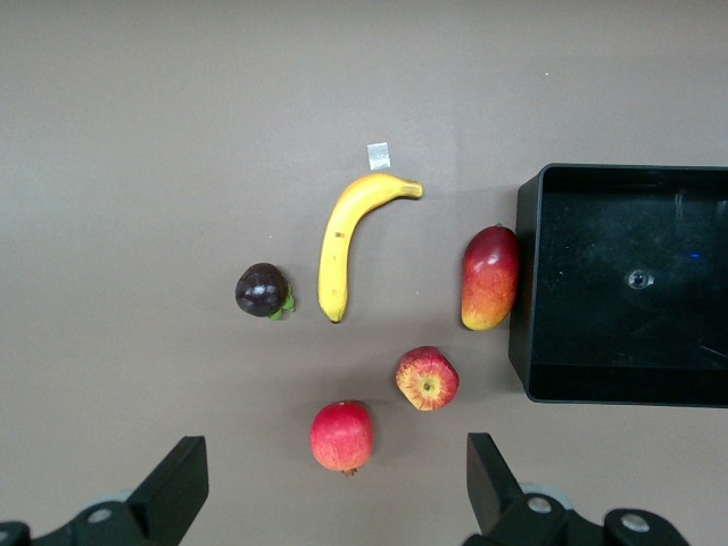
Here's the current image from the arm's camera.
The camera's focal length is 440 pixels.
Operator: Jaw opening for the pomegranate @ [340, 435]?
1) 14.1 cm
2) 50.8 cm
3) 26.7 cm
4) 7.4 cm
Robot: 4
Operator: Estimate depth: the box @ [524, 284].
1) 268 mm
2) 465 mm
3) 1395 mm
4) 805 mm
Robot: 2
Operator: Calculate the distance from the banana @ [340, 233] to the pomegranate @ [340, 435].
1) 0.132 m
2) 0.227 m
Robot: 2
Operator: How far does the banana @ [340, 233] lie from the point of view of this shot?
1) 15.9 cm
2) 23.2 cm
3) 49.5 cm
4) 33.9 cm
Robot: 3
